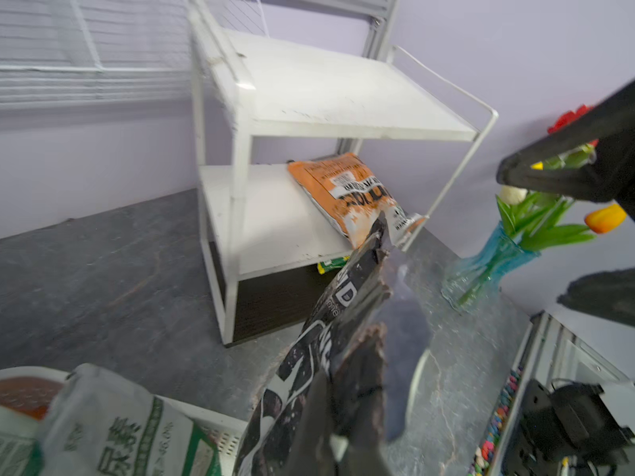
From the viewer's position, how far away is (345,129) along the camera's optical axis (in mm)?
226

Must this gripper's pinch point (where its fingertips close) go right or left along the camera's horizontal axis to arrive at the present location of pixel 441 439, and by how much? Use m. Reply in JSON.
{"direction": "right", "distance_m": 0.189}

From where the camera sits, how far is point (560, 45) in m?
0.471

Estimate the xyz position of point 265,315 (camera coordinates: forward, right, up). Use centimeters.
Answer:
(46.0, -8.7, -12.3)

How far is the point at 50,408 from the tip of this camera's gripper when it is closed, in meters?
0.217

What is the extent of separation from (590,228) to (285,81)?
47.6 centimetres

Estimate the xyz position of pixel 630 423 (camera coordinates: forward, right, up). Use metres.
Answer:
(0.307, 0.375, -0.208)

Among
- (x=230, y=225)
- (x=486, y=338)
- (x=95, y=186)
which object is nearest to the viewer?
(x=230, y=225)

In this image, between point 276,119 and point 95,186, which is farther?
point 95,186

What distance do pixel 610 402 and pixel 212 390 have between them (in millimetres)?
519

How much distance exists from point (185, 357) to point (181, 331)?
38 mm

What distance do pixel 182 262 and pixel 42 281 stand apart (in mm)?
186

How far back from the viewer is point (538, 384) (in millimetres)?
507

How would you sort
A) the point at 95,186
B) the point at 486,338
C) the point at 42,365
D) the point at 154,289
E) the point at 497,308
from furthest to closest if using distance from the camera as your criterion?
the point at 497,308, the point at 486,338, the point at 95,186, the point at 154,289, the point at 42,365

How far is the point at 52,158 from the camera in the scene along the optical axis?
1.425 feet

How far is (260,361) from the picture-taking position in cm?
41.9

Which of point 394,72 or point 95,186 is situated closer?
point 394,72

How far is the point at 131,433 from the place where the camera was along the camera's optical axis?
0.223 m

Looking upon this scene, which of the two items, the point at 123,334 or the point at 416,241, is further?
the point at 416,241

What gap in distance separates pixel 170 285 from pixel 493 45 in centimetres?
77.0

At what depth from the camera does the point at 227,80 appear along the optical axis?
210 mm

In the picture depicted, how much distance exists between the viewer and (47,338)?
1.226 feet

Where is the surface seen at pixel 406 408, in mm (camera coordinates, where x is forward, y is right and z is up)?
(66, 22, -39)

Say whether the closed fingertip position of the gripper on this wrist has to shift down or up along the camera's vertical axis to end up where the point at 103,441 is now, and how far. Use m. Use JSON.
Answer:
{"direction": "down", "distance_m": 0.090}

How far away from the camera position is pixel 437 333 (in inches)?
21.05

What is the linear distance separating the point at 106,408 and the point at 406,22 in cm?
85.8

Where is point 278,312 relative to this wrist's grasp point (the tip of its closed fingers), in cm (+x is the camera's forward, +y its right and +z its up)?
(37.5, -7.0, -7.2)
